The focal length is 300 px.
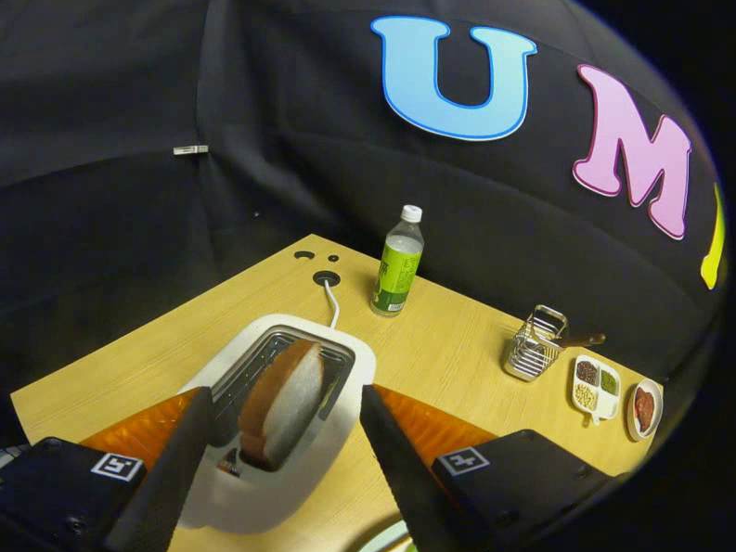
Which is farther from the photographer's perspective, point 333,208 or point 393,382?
point 333,208

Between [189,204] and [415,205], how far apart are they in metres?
0.613

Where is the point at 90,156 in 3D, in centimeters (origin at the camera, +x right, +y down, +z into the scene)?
(-59.6, -31.9, 41.5)

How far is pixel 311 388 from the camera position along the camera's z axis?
182 mm

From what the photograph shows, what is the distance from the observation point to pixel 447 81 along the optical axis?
18.56 inches

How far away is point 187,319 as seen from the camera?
1.468ft

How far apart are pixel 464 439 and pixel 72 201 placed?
79.8 centimetres

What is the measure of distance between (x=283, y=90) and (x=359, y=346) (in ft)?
2.402

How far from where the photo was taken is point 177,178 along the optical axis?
0.664 meters

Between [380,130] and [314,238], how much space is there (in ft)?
1.209

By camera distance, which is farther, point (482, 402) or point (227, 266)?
point (227, 266)

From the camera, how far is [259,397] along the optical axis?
130 mm

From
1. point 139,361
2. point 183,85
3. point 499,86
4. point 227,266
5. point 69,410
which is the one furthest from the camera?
point 227,266

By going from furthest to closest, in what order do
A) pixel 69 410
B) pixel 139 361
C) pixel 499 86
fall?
pixel 499 86 > pixel 139 361 > pixel 69 410

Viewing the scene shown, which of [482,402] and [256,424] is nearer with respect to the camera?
[256,424]

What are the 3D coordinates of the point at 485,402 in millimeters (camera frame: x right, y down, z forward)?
(193, 215, 406)

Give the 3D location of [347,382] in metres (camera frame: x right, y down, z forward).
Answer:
(-0.012, 0.091, 0.215)

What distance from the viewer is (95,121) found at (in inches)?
15.03

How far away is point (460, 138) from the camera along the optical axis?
1.750 feet

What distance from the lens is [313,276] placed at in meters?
0.634

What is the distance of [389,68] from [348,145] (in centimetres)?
23.5

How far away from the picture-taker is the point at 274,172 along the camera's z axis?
75.6cm

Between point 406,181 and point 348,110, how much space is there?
22.7 centimetres
